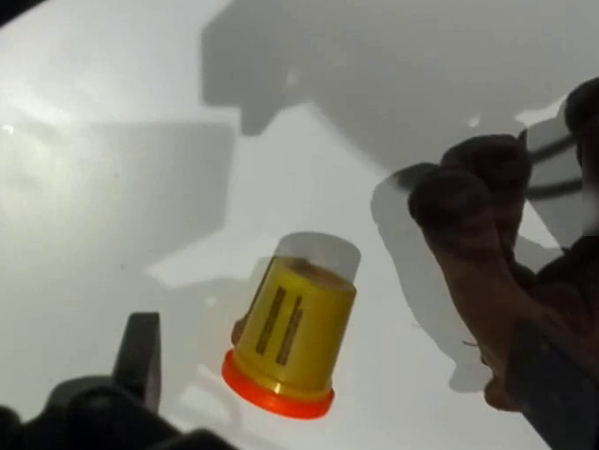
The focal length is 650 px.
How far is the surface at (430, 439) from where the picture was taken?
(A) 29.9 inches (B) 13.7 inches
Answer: B
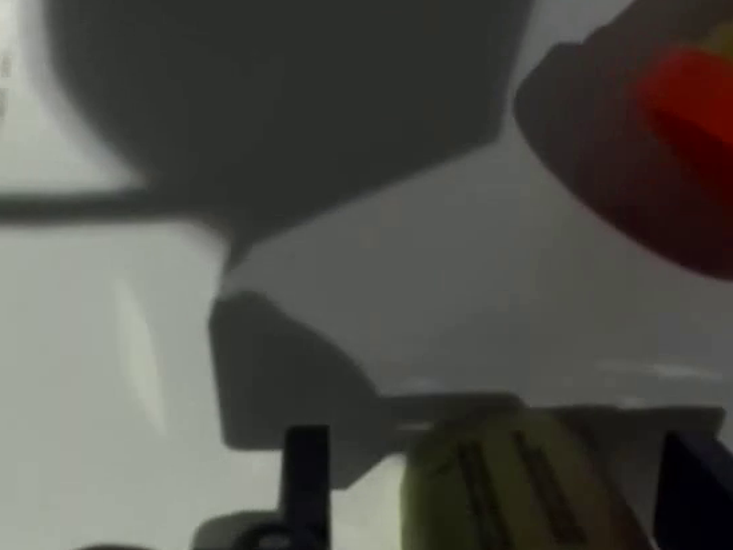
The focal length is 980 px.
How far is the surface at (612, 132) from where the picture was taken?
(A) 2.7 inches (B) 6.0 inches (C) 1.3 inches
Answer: B
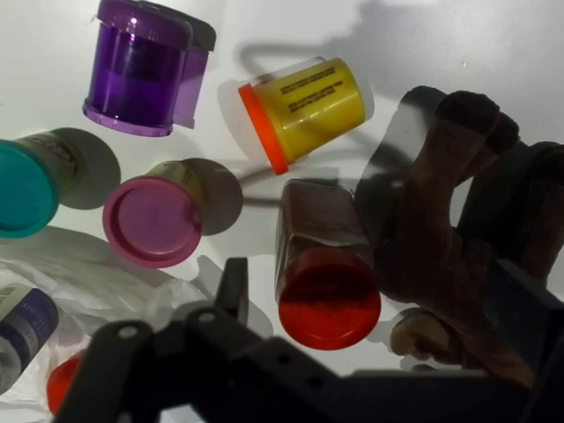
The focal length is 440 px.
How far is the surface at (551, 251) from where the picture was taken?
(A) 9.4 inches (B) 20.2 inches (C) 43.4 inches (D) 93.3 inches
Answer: A
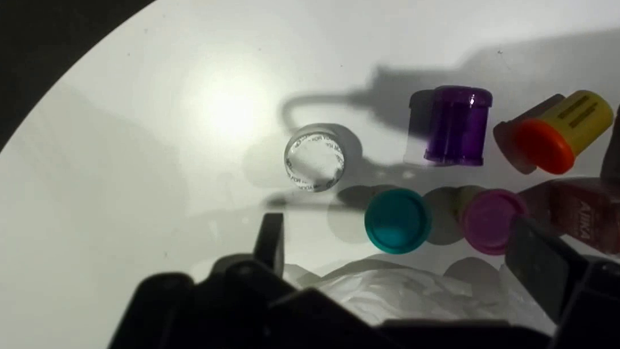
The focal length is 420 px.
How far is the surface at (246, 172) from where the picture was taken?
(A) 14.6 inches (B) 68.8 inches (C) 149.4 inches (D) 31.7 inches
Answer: A
